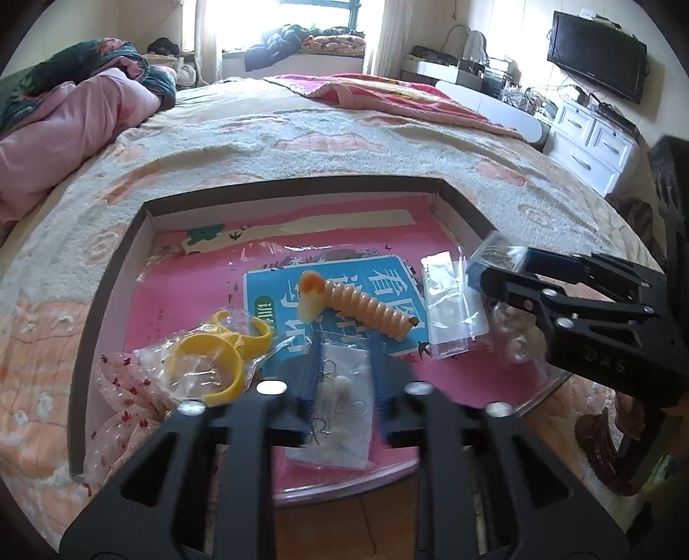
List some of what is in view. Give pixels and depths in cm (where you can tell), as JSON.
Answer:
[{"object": "shallow pink-lined tray", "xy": [293, 185], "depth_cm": 22.8}, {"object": "floral cloth", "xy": [120, 387]}, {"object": "blue booklet", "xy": [387, 275], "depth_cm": 19.6}, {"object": "orange spiral band", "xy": [366, 310]}]

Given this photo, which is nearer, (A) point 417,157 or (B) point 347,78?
(A) point 417,157

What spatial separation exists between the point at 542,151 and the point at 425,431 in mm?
1862

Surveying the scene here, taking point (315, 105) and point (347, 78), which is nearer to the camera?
point (315, 105)

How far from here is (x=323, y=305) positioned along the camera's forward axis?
16.3 centimetres

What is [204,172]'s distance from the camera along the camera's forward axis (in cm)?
30.3

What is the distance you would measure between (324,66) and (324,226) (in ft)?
8.739

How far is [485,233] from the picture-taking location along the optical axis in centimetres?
21.1

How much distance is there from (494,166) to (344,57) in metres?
2.515

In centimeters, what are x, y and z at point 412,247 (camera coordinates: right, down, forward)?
(6.1, -2.4, 22.7)

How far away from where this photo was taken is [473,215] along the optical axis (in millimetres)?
224

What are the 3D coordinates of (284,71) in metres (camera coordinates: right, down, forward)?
(-0.555, -1.912, 1.923)

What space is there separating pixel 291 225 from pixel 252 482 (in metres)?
0.210

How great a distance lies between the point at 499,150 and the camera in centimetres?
52.9

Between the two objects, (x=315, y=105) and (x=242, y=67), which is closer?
(x=315, y=105)

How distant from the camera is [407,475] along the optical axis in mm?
77

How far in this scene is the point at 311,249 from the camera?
0.211 meters

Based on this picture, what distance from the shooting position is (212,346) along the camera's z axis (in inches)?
4.34
